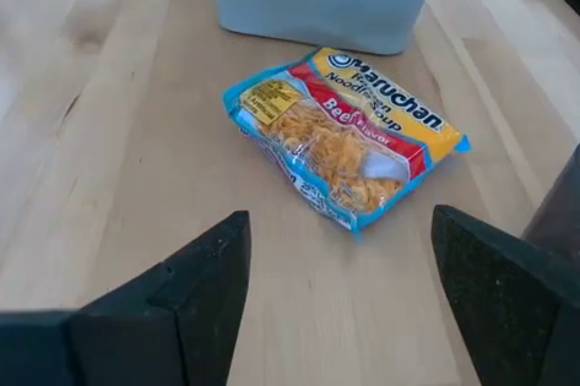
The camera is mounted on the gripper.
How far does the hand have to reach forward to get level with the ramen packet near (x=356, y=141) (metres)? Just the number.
0.14
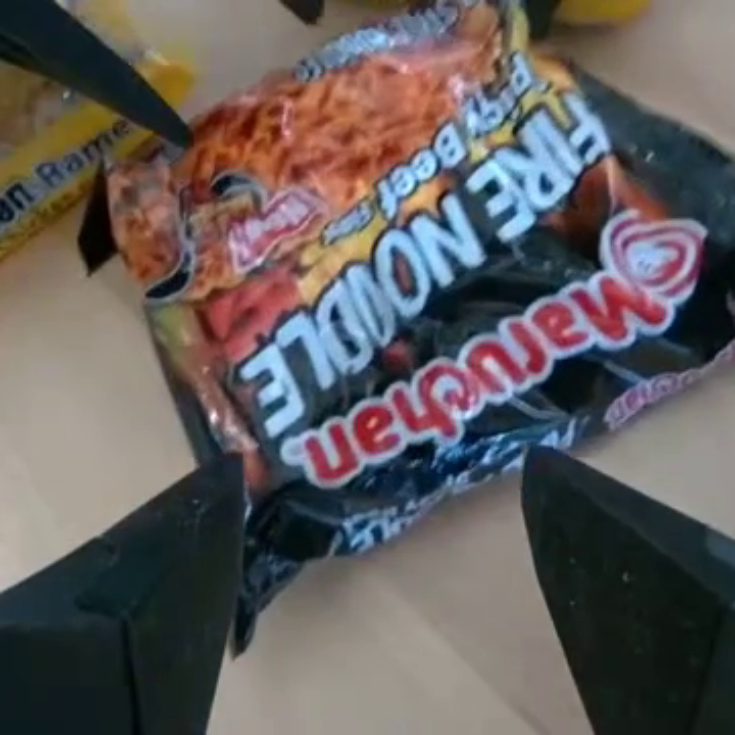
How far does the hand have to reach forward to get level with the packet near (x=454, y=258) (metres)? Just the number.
0.04
